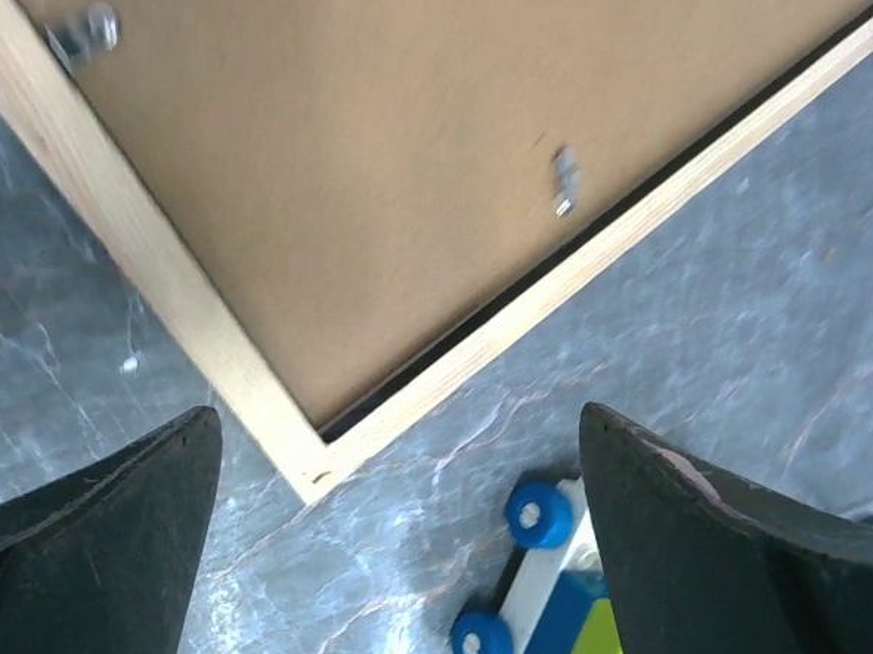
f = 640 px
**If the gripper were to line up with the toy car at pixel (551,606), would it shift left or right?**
From what I can see, right.

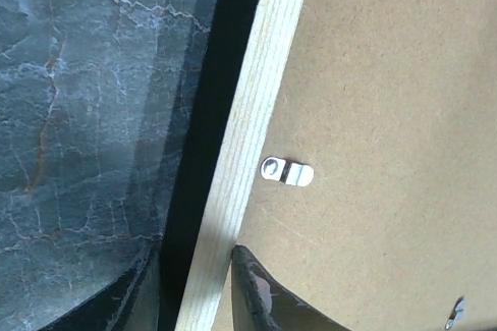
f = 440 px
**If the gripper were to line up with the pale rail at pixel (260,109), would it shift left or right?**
From what I can see, right.

